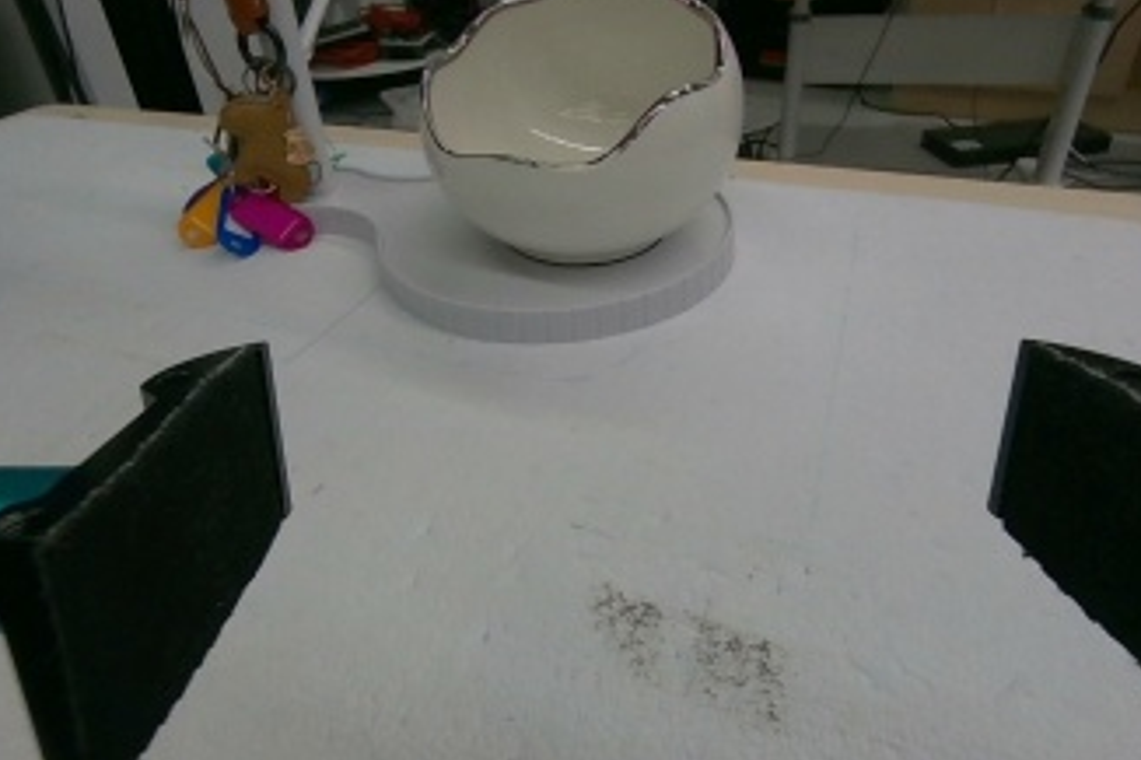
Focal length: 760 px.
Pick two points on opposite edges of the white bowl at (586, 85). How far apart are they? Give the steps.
True size ≈ 12.6 cm
Opposite edges: (425, 115), (740, 115)
Size in pixels = 740 − 425 = 315 px
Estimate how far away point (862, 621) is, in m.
0.191
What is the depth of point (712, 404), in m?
0.265
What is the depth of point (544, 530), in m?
0.223
